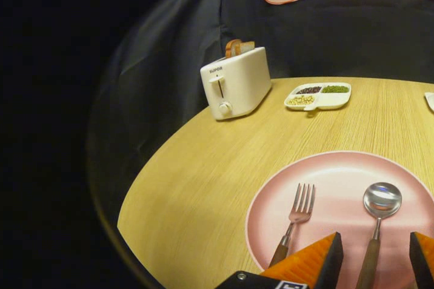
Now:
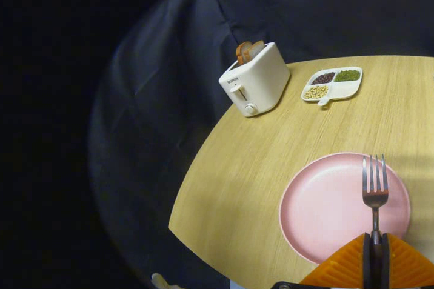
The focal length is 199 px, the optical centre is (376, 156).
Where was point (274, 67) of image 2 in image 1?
[259, 71]
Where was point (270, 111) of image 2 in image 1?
[245, 116]
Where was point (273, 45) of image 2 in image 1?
[263, 49]
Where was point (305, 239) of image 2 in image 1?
hidden
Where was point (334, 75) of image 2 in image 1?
[320, 88]
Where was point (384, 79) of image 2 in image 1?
[374, 95]
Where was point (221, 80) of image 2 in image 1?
[203, 69]
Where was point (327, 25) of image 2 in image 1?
[316, 44]
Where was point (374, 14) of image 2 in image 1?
[365, 37]
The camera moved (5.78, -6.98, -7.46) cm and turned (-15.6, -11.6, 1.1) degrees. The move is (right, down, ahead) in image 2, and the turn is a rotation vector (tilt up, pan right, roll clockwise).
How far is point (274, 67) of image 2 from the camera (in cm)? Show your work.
Same point in image 1: (259, 71)
Lens distortion: too large to triangulate
Depth by eye: about 43.8 cm
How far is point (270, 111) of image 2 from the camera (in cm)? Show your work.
Same point in image 1: (245, 116)
Lens distortion: too large to triangulate
Depth by eye: about 47.1 cm
